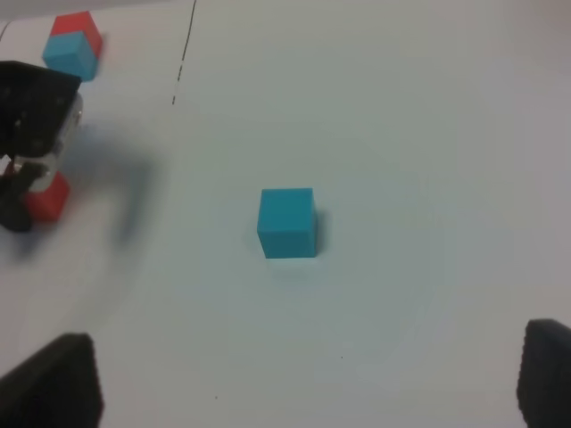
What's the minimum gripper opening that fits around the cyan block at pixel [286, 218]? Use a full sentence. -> The span of the cyan block at pixel [286, 218] from edge to edge is 4.4 cm.
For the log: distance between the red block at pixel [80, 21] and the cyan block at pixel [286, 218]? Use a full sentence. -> distance from the red block at pixel [80, 21] to the cyan block at pixel [286, 218] is roughly 39.0 cm
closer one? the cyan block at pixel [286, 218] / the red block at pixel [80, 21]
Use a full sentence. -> Comparing the cyan block at pixel [286, 218] with the red block at pixel [80, 21], the nearer to the camera is the cyan block.
